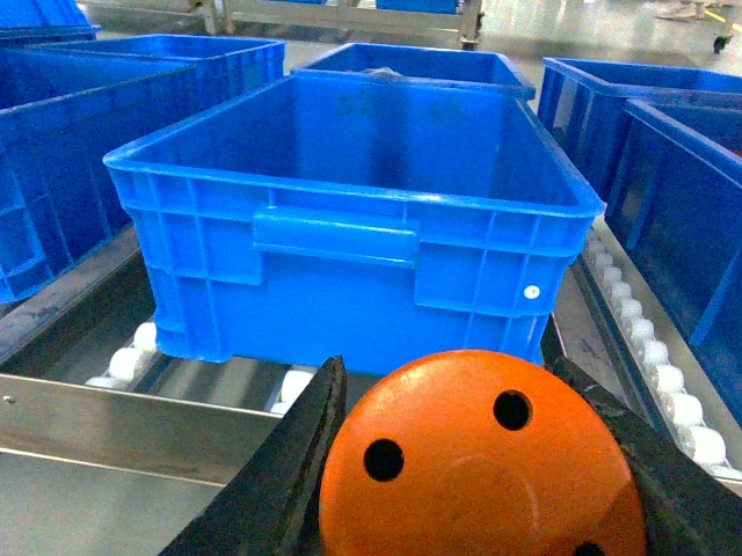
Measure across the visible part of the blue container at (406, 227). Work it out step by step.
Actual size ≈ 29.6 cm
Opposite edges: (125, 208), (582, 240)
Apparent size = √((582 − 125)² + (240 − 208)²) = 458 px
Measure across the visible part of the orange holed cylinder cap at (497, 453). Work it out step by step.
Actual size ≈ 4.3 cm
Opposite edges: (329, 453), (622, 453)
Apparent size = 622 − 329 = 293 px
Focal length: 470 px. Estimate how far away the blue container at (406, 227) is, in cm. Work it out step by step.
Distance from the camera = focal length × actual size / apparent size = 470 × 29.6 / 458 = 30.4 cm
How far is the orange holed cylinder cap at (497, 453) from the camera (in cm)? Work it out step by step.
Distance from the camera = focal length × actual size / apparent size = 470 × 4.3 / 293 = 6.9 cm
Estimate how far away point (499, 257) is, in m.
0.29
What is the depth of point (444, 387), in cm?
6.8
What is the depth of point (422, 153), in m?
0.68
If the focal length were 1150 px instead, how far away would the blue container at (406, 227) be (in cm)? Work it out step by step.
Distance from the camera = focal length × actual size / apparent size = 1150 × 29.6 / 458 = 74.3 cm
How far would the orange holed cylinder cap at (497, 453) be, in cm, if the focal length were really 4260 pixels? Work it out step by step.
Distance from the camera = focal length × actual size / apparent size = 4260 × 4.3 / 293 = 62.5 cm
